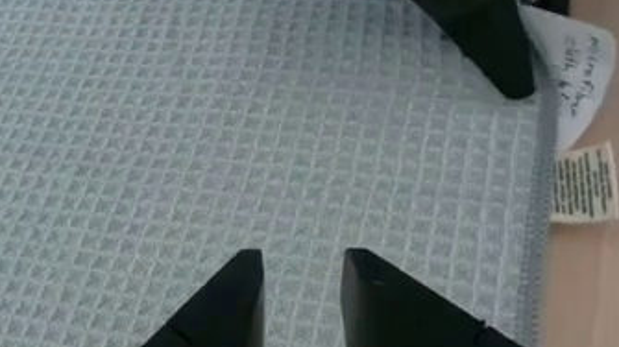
camera depth of the white tag (inches) = 7.6
the white tag breadth (inches) = 0.7
